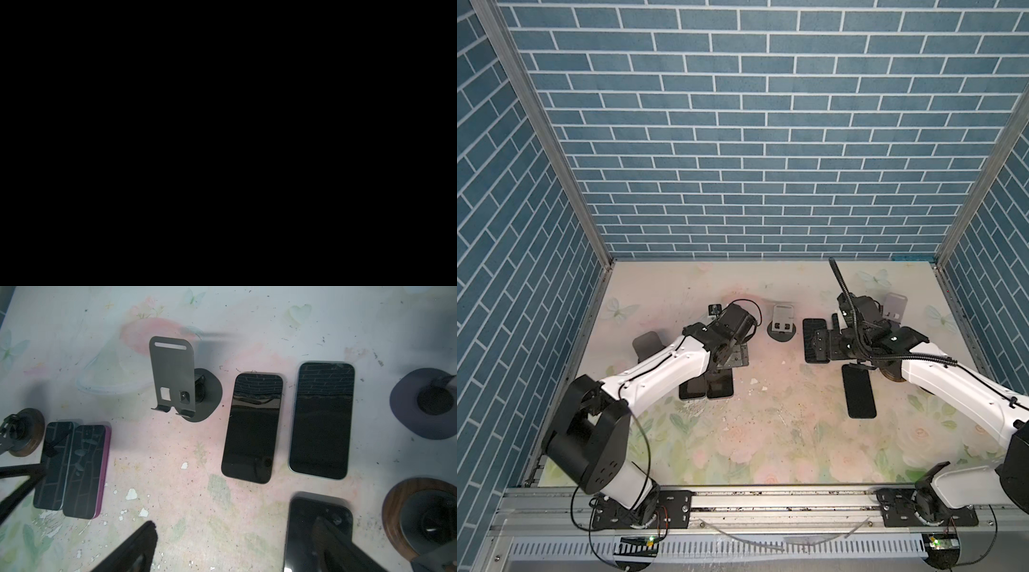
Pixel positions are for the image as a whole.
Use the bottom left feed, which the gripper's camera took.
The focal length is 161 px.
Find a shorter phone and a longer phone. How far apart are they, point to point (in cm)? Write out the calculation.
Shorter phone: pixel (252, 427), depth: about 23.6 cm
Longer phone: pixel (322, 420), depth: about 21.6 cm
Gap in the image plane: about 9.0 cm
Depth gap = 23.6 - 21.6 = 2.0 cm
Total distance = sqrt(gap in the image plane^2 + depth gap^2) = sqrt(9.0^2 + 2.0^2) = 9.2 cm
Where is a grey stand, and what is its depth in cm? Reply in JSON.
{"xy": [173, 377], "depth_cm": 19.9}
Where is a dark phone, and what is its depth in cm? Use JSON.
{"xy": [319, 507], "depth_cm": 19.9}
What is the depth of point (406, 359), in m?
0.216
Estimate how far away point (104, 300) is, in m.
0.347
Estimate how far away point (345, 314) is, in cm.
24.1
